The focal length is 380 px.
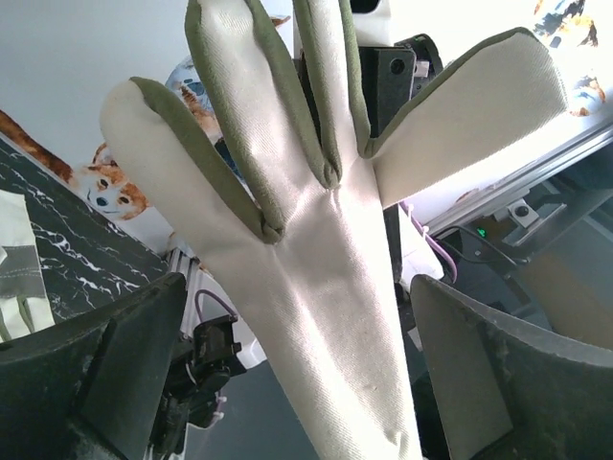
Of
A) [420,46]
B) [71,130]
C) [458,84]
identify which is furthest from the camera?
[71,130]

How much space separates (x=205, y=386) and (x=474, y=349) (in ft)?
1.662

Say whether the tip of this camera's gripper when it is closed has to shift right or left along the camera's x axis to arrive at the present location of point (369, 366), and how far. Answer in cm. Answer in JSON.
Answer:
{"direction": "right", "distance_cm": 2.9}

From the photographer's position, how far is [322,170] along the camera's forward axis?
6.00 inches

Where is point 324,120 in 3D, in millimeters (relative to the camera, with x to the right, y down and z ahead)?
(10, -46, 153)

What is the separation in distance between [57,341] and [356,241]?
0.359 ft

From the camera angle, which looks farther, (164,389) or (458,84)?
(164,389)

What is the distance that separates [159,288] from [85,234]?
0.572 metres

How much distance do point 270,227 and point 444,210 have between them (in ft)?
2.447

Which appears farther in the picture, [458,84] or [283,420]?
[283,420]

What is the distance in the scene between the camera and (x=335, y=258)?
15.2cm

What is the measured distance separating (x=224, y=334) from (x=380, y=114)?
1.374 ft

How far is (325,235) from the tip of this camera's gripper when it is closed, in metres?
0.021

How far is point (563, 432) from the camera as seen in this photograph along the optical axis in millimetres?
64

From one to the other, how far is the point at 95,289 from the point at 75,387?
554 mm

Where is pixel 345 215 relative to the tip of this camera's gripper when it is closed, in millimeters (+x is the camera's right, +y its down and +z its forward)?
(20, -26, 7)

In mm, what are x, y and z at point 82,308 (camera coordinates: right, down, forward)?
(-307, 106, 529)

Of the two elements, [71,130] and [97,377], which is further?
[71,130]

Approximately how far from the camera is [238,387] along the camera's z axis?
28.72 inches

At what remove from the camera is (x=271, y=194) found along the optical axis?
0.433 feet

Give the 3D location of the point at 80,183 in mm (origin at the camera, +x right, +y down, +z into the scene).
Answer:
(-411, -94, 702)

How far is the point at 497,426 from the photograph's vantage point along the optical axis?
84 millimetres

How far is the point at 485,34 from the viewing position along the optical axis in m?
0.612

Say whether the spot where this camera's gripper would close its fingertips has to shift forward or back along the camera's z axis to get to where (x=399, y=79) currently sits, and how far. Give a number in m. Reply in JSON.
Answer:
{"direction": "forward", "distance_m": 0.052}

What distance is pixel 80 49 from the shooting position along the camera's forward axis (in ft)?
1.889

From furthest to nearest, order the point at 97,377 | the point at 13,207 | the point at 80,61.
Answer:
the point at 80,61 → the point at 13,207 → the point at 97,377

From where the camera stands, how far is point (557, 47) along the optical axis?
637 millimetres
